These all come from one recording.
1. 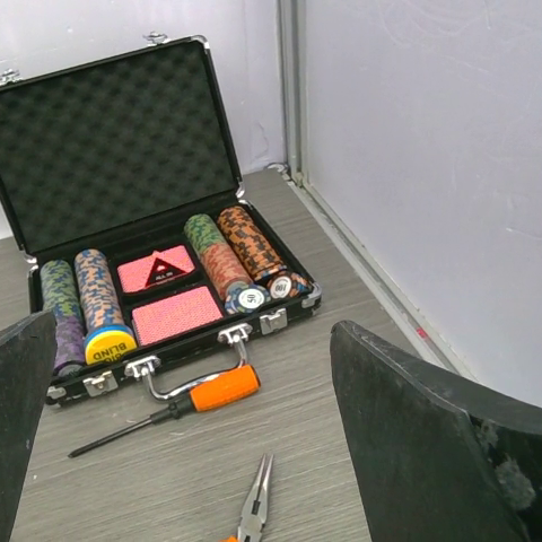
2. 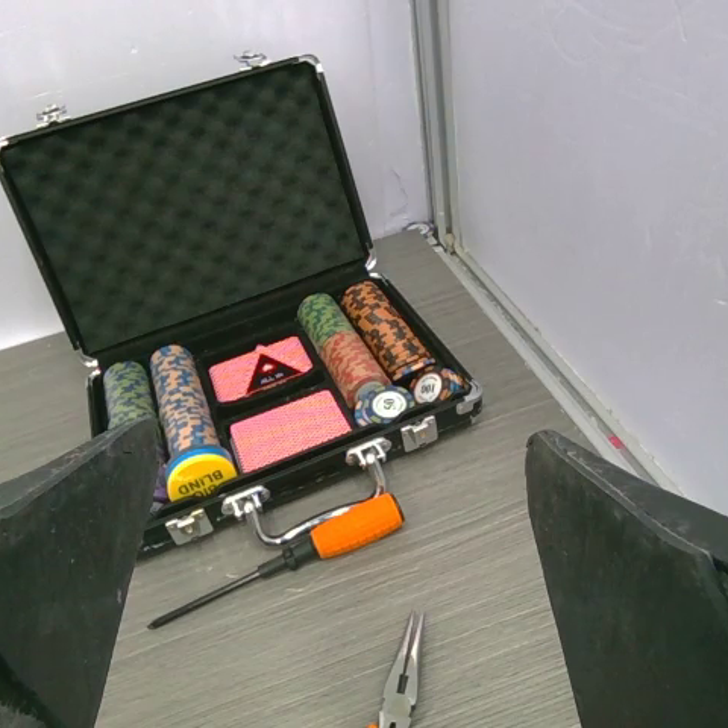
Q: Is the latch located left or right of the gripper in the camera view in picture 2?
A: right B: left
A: B: left
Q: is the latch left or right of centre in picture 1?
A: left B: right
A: A: left
